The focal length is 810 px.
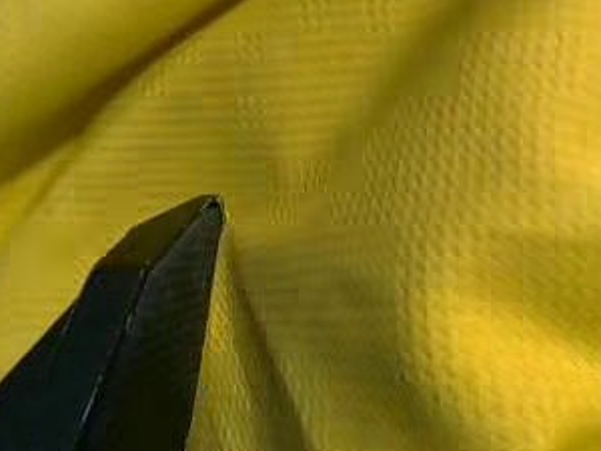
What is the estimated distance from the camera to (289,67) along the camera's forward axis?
3.93 inches

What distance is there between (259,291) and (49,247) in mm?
31

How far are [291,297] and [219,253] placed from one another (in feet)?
0.053

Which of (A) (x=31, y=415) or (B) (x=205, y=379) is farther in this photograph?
(B) (x=205, y=379)

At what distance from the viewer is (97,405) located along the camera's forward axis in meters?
0.073

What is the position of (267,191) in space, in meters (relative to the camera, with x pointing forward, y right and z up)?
(0.101, -0.004, 0.004)

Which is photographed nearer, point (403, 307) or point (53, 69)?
point (403, 307)

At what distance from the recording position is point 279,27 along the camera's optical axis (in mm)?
101

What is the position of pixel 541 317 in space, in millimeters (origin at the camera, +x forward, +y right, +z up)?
(75, 22, -9)

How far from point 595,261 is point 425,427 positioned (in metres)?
0.022

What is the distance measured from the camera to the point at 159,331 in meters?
0.087

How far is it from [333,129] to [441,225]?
0.079ft

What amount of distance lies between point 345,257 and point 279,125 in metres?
0.024

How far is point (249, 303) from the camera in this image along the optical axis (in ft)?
0.321

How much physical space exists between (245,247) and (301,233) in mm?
11

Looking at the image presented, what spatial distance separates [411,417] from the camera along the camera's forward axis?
0.076 meters

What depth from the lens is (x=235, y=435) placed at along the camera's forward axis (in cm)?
9.6

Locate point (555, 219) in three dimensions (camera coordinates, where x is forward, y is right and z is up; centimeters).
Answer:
(7.3, 2.4, 0.0)

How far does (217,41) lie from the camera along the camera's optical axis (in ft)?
0.345

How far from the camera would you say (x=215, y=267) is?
10.3 centimetres

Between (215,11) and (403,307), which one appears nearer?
(403,307)
